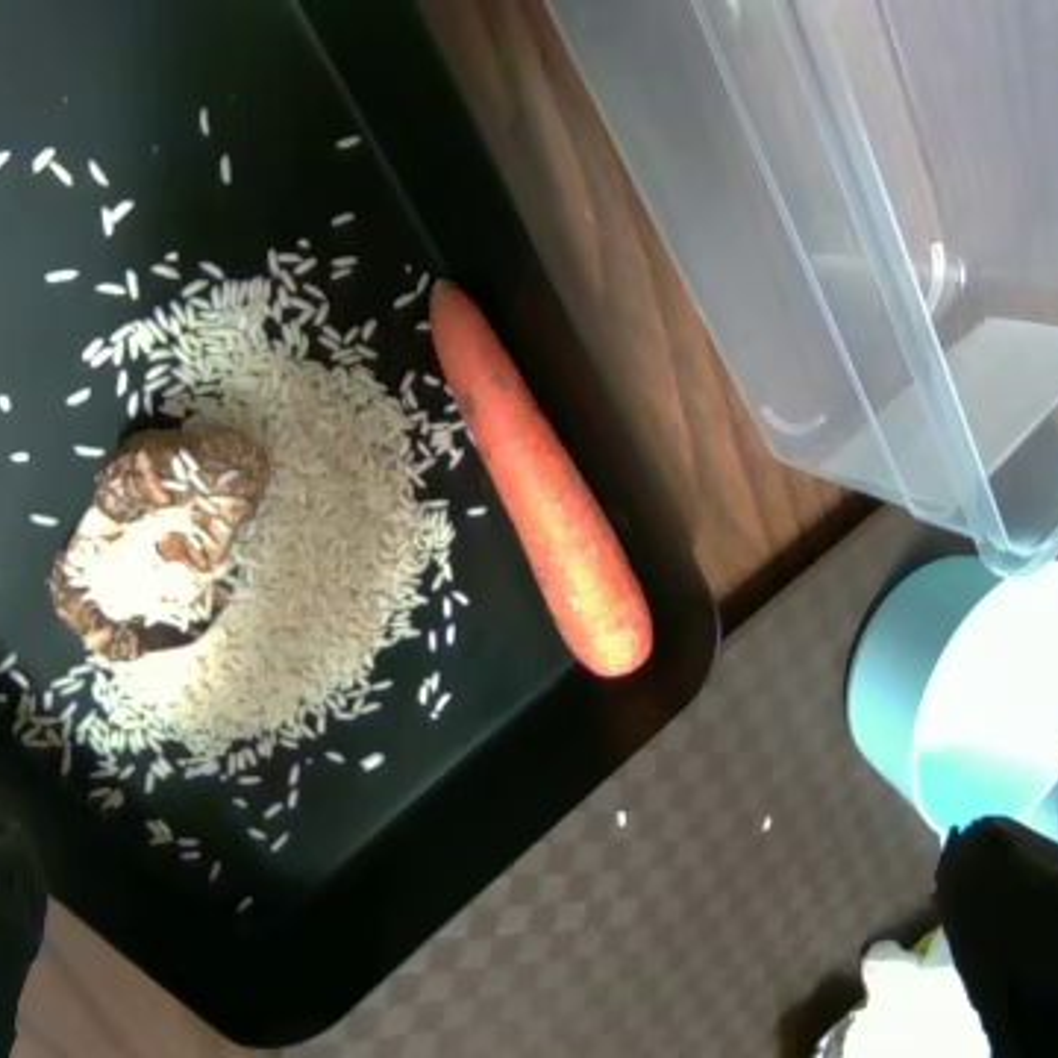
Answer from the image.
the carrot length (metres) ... 0.134
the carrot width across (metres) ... 0.023
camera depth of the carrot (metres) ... 0.282
